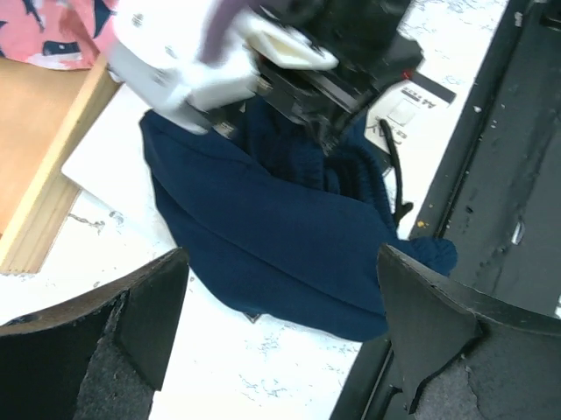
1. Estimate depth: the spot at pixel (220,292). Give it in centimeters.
Approximately 29.0 centimeters
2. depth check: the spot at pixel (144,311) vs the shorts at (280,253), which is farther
The shorts at (280,253)
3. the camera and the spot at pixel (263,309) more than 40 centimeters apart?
No
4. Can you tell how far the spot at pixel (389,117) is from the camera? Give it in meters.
Approximately 0.354 meters
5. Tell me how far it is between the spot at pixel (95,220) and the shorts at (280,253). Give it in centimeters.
Approximately 25.0 centimeters
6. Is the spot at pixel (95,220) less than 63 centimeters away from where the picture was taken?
Yes
